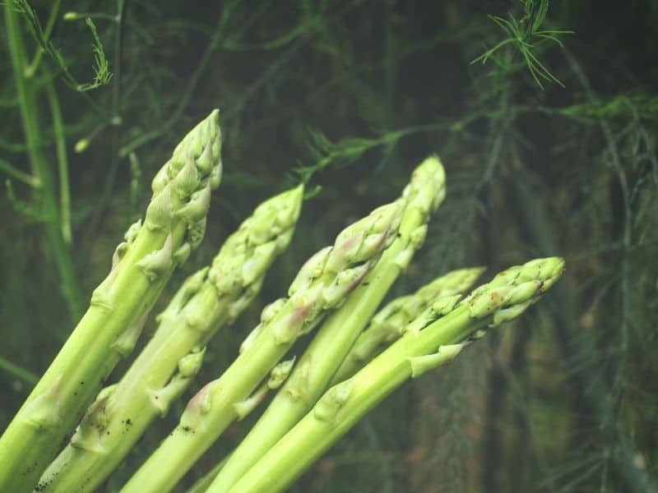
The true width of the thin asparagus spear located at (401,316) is 0.4 inches.
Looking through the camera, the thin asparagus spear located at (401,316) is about 17.6 inches away.
